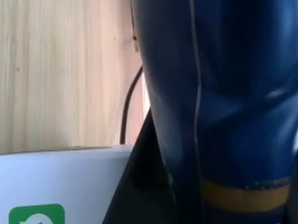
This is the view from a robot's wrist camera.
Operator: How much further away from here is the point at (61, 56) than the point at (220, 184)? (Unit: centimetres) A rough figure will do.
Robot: Approximately 15 cm.
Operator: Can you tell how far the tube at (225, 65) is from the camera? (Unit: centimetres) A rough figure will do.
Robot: Somewhere near 5 cm.
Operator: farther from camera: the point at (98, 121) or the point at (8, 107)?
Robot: the point at (98, 121)
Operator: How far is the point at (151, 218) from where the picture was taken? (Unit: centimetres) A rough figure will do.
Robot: 7 cm, roughly.
